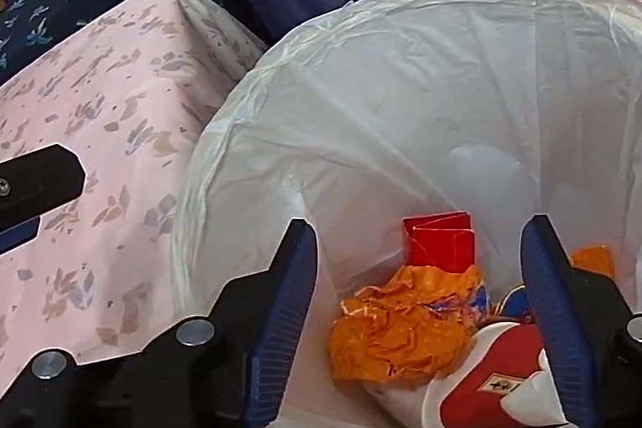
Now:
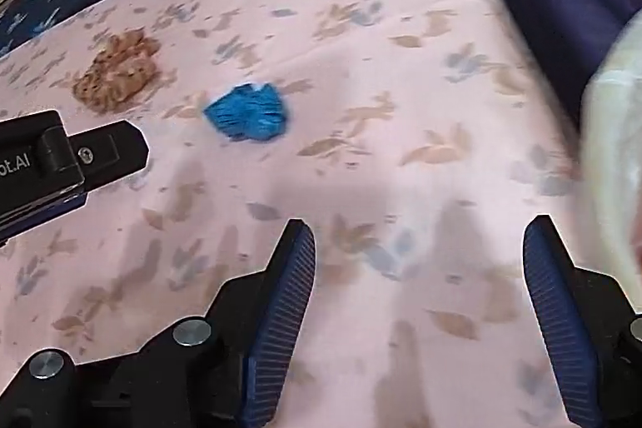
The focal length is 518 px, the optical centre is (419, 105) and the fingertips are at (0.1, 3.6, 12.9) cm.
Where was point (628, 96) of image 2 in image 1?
[224, 141]
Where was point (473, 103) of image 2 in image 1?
[136, 169]
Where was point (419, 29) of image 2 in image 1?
[119, 115]
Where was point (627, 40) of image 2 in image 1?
[238, 90]
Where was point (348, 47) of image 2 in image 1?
[80, 139]
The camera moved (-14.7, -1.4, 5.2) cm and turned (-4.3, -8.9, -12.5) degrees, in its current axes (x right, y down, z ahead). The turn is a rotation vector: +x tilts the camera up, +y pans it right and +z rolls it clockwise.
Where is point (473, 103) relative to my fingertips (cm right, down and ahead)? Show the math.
Same point in image 1: (136, 169)
Lens distortion: too large to triangulate
Estimated depth ≈ 23.6 cm
Right of the camera = (x - centre x) * depth / focal length = (473 - 419) * 23.6 / 518 = 2.5 cm
Down from the camera = (y - centre y) * depth / focal length = (103 - 105) * 23.6 / 518 = -0.1 cm
From the fingertips = (right, down, depth) - fingertips = (2.5, -0.1, 23.6) - (0.1, 3.6, 12.9) = (2.4, -3.7, 10.7) cm
Would the fingertips close on that exact spot? no
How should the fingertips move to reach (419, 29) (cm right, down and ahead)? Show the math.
Same point in image 1: (119, 115)
Lens distortion: too large to triangulate
Estimated depth ≈ 28.2 cm
Right of the camera = (x - centre x) * depth / focal length = (419 - 419) * 28.2 / 518 = 0.0 cm
Down from the camera = (y - centre y) * depth / focal length = (29 - 105) * 28.2 / 518 = -4.1 cm
From the fingertips = (right, down, depth) - fingertips = (0.0, -4.1, 28.2) - (0.1, 3.6, 12.9) = (-0.1, -7.7, 15.3) cm
Would the fingertips close on that exact spot? no
